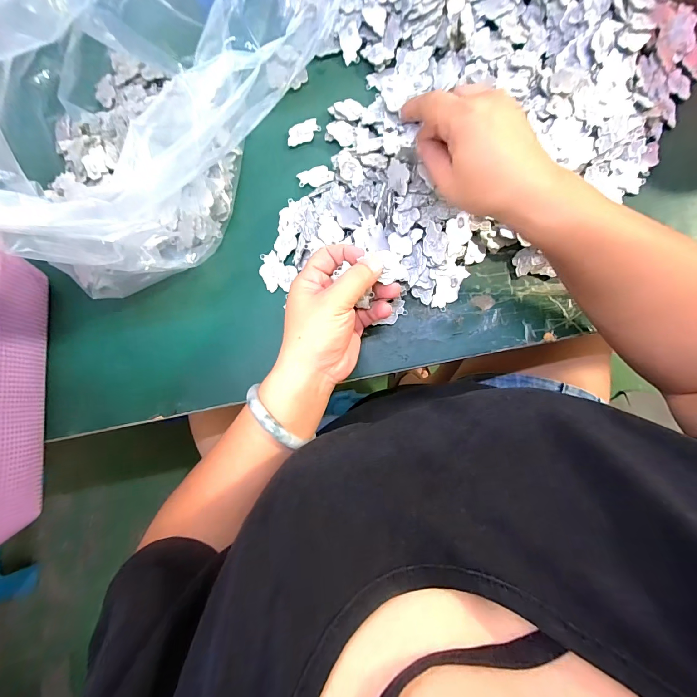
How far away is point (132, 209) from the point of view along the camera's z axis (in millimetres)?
203

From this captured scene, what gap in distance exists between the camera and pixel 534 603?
0.132m

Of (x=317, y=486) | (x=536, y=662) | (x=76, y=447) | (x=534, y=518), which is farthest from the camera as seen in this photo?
(x=76, y=447)

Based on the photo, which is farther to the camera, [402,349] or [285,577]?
[402,349]

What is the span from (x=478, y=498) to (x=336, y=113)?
37.3 centimetres

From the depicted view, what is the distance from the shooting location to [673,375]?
0.241 metres

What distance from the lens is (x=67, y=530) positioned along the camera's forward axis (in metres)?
1.015

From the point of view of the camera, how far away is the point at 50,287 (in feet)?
1.127

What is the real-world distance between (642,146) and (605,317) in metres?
0.197

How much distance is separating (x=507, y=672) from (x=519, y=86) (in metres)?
0.407

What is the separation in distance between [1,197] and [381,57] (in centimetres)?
35.3

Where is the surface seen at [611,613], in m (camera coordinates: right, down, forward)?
(0.097, 0.098, 0.124)

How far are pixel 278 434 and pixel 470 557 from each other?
14.5 cm

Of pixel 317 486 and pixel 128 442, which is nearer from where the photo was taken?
pixel 317 486

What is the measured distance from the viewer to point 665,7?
0.330 meters

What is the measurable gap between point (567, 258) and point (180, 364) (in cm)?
34.8

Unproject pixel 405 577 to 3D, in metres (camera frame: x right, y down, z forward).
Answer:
(0.025, 0.100, 0.147)

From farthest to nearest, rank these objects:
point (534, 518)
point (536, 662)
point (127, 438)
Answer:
point (127, 438)
point (534, 518)
point (536, 662)

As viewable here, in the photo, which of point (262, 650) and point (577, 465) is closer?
point (262, 650)

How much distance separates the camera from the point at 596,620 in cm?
12.4

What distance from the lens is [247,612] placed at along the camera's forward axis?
14.7 centimetres

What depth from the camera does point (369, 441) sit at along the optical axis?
215 mm

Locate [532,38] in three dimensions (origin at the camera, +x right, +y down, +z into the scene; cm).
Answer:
(18.8, -31.6, 34.2)
